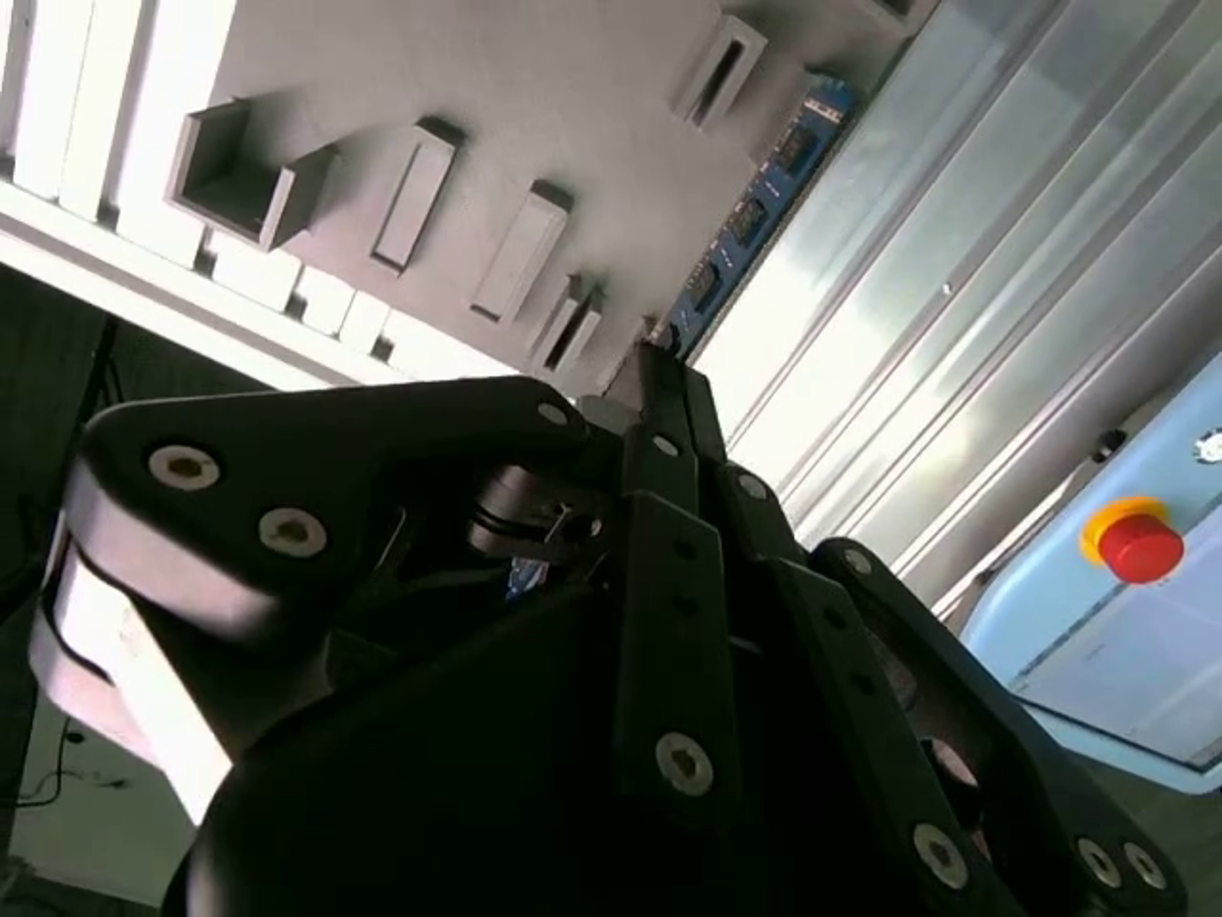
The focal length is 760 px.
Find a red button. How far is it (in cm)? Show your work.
Position in the image: (1138, 545)
Opposite edges: (1115, 523), (1167, 574)
Apparent span = √((1167 - 1115)² + (574 - 523)²) = 73 px
True span ≈ 2.9 cm
Distance from the camera = focal length × true span / apparent span = 760 × 2.9 / 73 = 30.2 cm
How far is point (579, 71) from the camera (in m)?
0.271
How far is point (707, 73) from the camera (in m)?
0.250
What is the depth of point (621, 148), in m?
0.285
